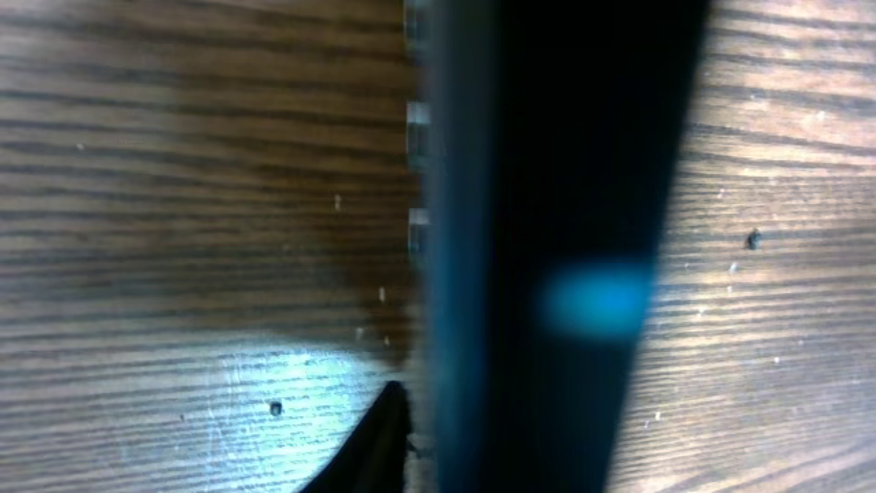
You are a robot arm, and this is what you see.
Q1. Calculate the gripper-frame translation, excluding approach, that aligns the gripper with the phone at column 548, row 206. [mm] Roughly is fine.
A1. right by 25 millimetres and up by 37 millimetres

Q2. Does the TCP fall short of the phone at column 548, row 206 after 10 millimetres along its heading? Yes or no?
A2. yes

